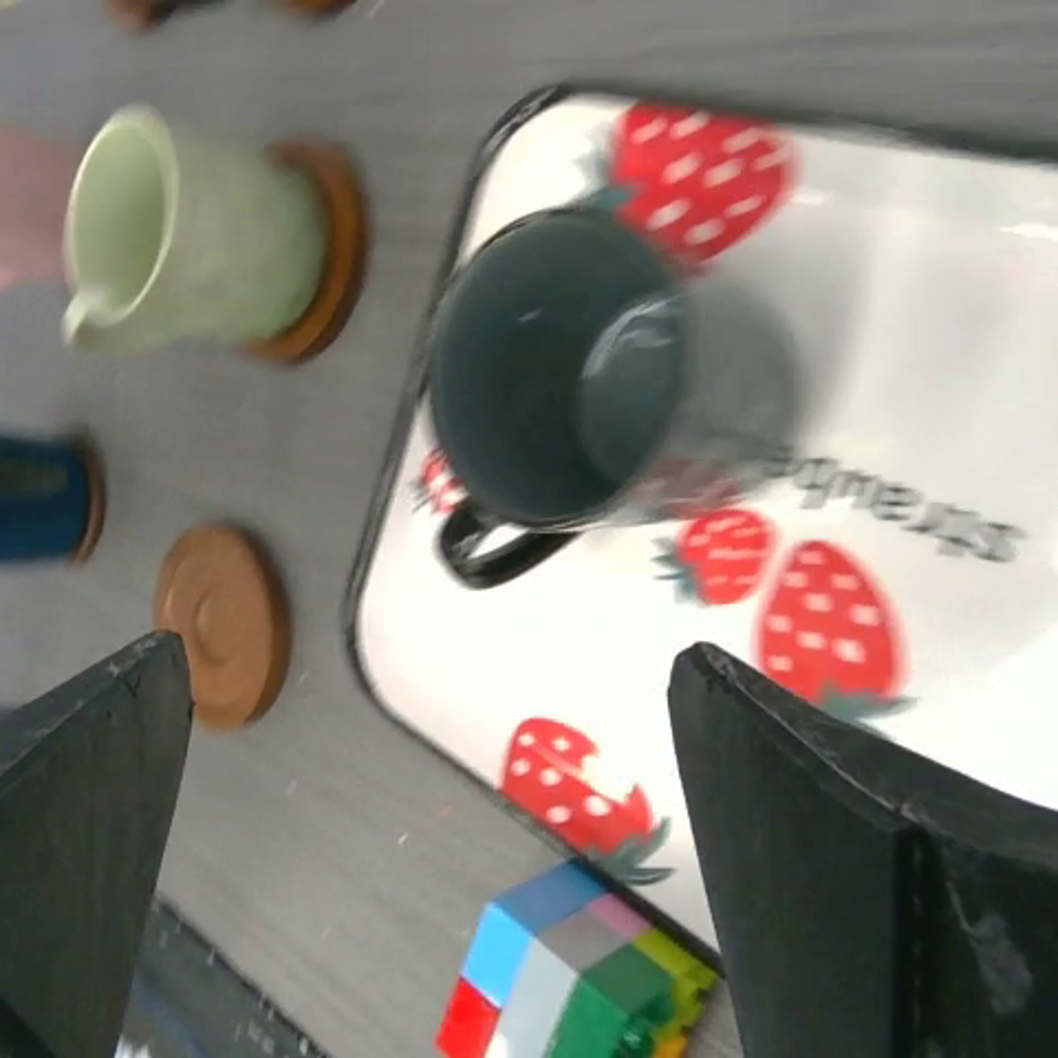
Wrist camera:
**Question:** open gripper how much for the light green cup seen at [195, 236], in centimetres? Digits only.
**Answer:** 8.4

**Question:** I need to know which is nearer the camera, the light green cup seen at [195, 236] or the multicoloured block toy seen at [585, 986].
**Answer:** multicoloured block toy

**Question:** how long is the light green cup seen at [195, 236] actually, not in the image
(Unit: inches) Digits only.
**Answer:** 4.7

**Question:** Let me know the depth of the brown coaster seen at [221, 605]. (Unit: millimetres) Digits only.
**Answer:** 506

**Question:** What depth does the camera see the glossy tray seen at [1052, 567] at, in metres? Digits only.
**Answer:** 0.263

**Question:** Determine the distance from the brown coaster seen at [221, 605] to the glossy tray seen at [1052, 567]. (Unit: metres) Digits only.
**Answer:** 0.378

